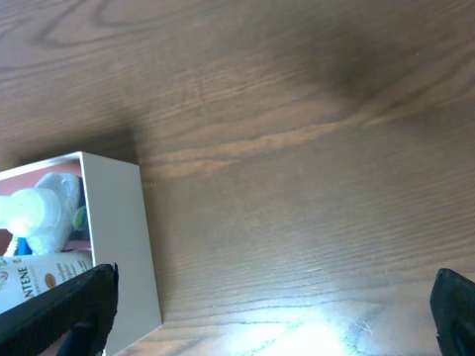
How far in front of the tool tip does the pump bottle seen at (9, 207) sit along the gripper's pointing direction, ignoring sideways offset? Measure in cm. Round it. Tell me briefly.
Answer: 14 centimetres forward.
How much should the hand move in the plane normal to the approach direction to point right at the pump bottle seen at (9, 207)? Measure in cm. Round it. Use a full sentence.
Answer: Move the gripper 20 centimetres to the left and 5 centimetres down.
